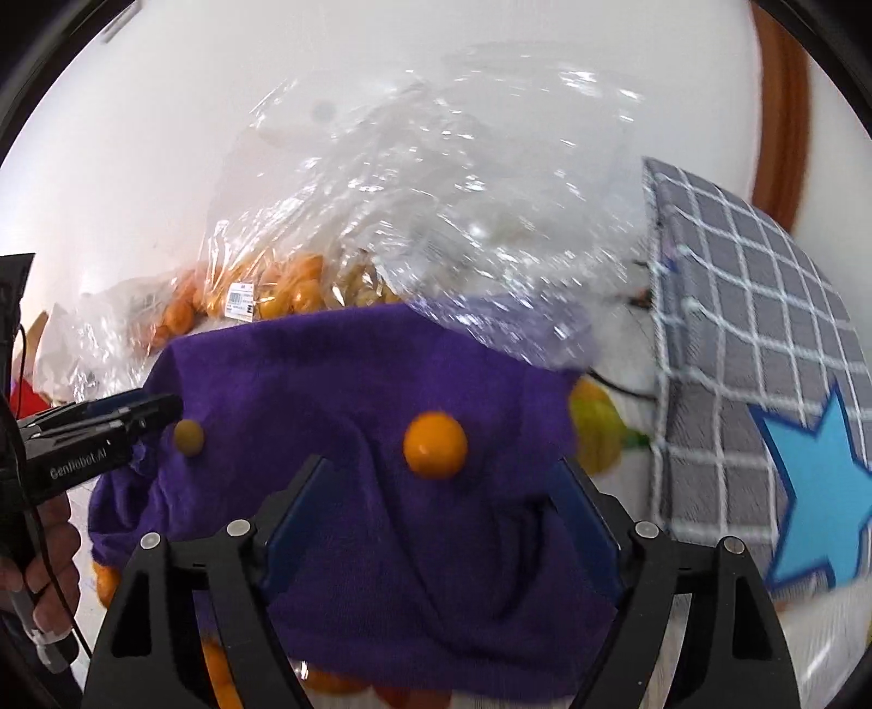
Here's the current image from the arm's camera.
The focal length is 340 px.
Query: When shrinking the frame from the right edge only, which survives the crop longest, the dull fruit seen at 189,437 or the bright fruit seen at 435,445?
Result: The dull fruit
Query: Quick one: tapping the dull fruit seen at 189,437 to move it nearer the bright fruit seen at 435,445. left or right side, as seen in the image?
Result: Left
